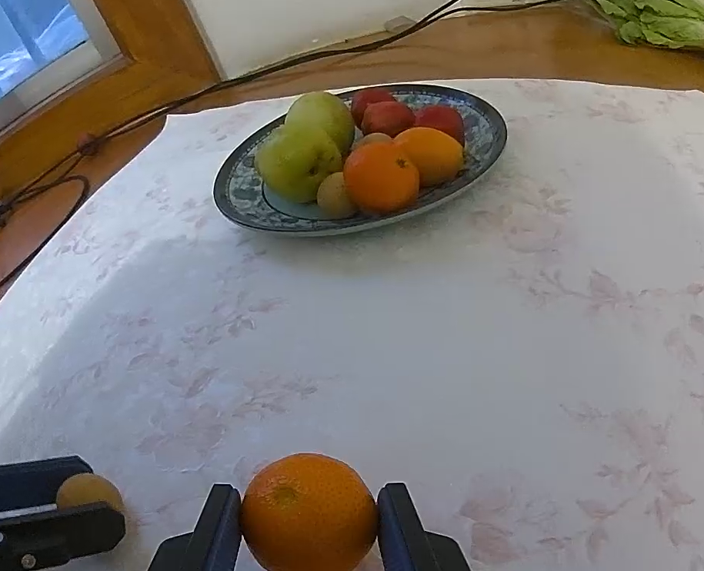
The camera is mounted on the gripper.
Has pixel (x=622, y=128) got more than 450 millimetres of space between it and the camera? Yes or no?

no

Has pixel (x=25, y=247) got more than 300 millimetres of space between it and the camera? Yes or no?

yes

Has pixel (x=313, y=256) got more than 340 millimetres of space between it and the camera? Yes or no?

no

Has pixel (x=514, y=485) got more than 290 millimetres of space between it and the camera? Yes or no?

no

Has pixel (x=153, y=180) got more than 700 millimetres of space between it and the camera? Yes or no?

no

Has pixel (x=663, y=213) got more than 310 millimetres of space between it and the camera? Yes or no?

no

